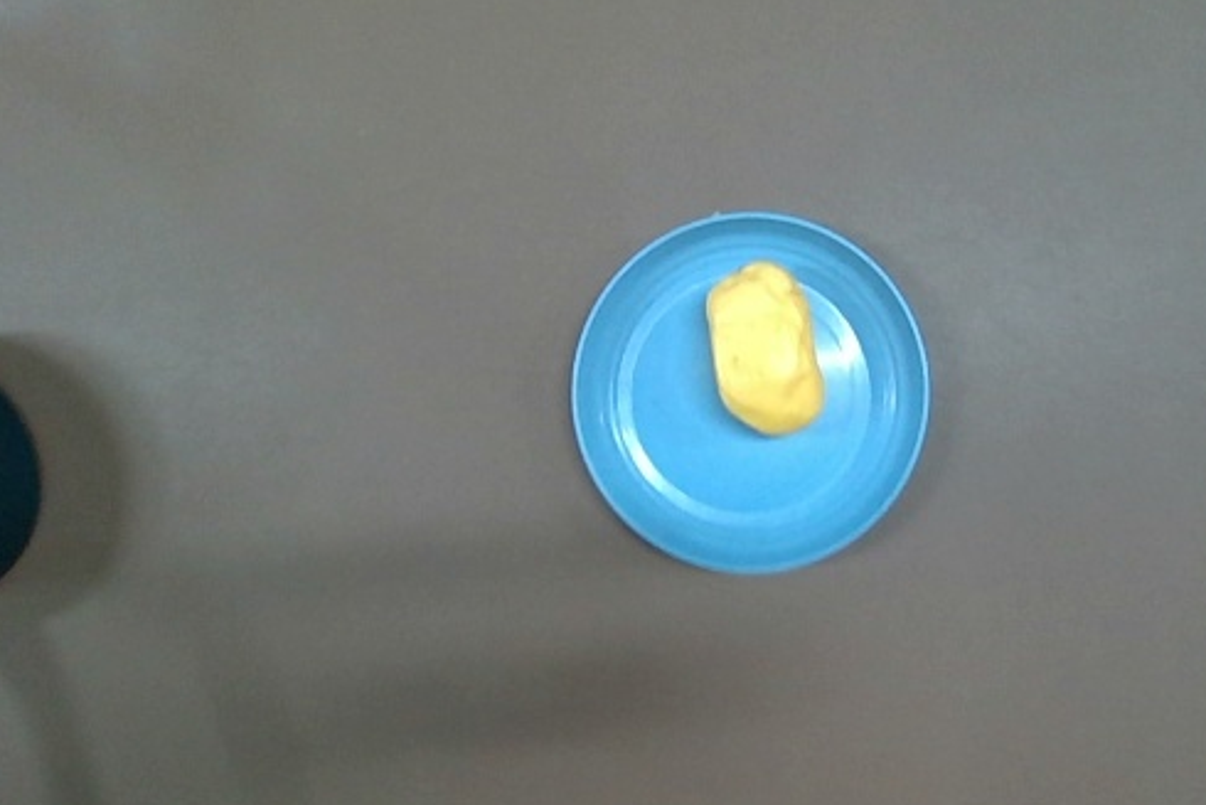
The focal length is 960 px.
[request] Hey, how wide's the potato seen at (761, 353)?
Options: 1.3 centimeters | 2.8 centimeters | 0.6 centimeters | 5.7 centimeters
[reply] 5.7 centimeters
